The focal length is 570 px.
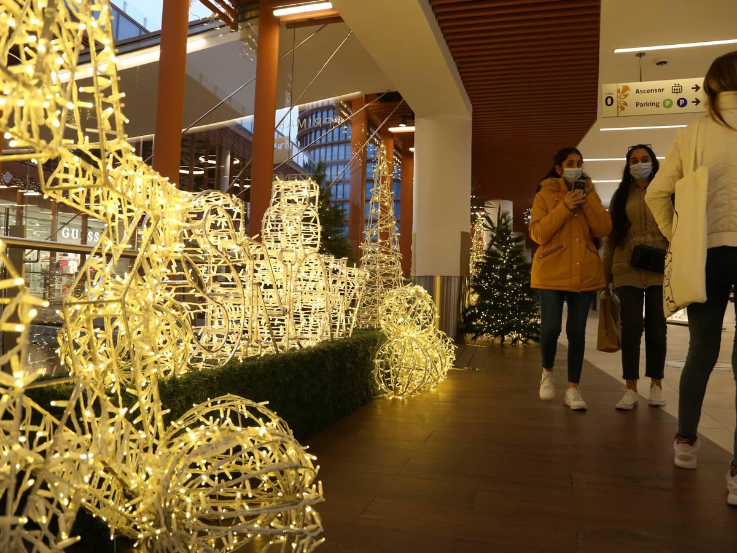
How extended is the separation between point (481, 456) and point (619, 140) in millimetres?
10135

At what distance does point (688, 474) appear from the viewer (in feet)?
7.38

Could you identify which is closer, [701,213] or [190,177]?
[701,213]

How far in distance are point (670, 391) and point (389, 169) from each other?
14.0ft

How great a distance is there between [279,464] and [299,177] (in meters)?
7.30

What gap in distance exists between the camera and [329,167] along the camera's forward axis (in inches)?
393

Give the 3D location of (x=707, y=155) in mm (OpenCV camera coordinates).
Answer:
(1247, -446, 2050)

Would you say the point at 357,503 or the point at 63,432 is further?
the point at 357,503

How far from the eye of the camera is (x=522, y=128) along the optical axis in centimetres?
897

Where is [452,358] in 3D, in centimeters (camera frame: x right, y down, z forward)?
(73, 71, 489)

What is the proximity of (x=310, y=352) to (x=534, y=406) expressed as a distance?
1.59m

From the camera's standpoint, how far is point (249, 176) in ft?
23.3

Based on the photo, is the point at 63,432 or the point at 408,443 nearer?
the point at 63,432

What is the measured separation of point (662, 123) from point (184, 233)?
9.71 meters

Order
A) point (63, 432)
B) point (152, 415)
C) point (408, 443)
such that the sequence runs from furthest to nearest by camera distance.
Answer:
point (408, 443), point (152, 415), point (63, 432)

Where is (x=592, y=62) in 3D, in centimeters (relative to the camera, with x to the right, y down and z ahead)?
(246, -233, 613)

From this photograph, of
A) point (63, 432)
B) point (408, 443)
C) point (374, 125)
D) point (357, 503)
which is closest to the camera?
point (63, 432)

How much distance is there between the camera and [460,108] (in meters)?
7.04

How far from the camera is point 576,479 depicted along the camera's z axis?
219 centimetres

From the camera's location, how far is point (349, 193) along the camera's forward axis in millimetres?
10535

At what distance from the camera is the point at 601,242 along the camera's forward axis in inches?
153

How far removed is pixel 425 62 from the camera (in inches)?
219

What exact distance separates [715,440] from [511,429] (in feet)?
3.24
